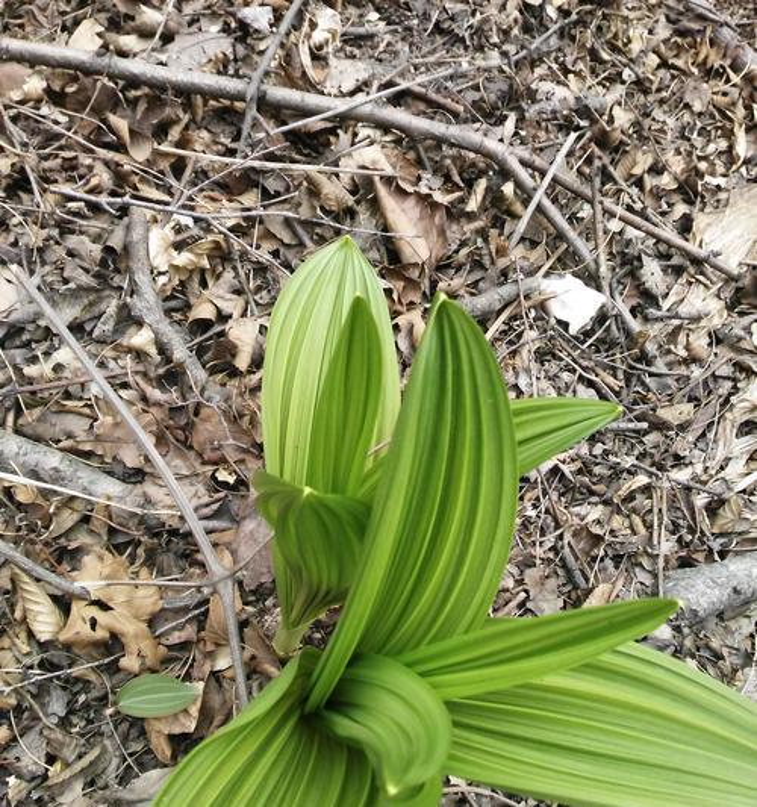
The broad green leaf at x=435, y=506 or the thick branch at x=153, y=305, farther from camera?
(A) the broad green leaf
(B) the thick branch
B
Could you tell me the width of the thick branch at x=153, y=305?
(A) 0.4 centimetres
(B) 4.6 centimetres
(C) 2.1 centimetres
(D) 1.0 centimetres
C
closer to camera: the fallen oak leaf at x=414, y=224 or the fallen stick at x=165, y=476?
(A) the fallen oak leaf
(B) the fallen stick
B
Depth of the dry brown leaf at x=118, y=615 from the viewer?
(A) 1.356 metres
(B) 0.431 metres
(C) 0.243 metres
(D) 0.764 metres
D
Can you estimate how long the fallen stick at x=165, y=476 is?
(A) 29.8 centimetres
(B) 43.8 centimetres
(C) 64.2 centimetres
A
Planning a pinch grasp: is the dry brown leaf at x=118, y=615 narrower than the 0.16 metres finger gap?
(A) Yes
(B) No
A
